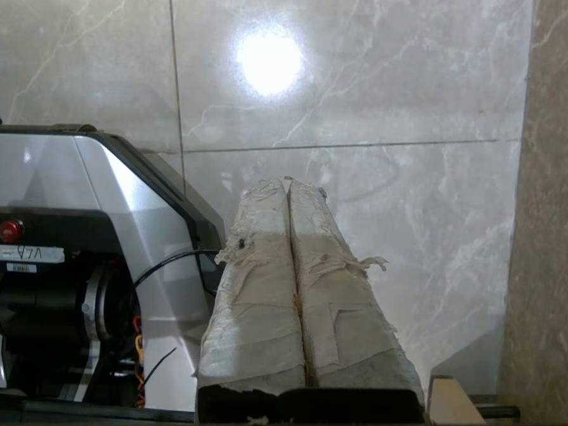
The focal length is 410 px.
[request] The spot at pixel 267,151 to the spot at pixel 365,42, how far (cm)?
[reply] The distance is about 22.9 centimeters.
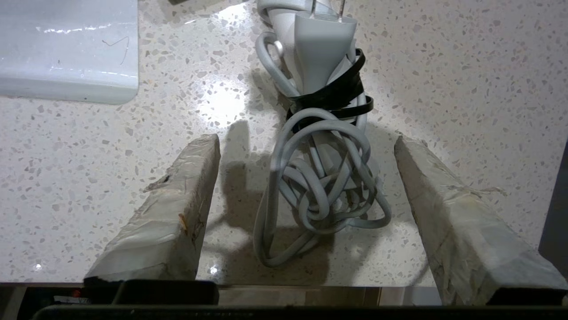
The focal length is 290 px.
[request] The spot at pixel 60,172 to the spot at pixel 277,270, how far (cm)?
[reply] The distance is about 15.9 centimeters.
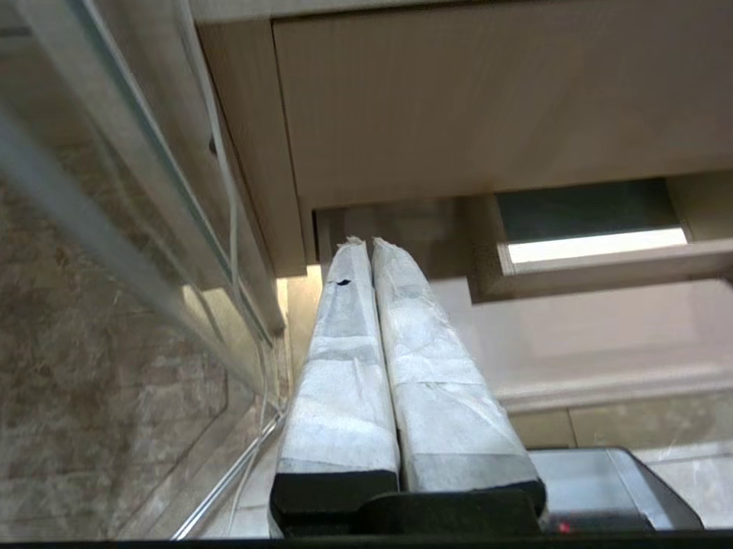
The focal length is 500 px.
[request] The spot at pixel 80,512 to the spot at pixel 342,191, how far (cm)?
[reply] The distance is about 79.6 centimeters.
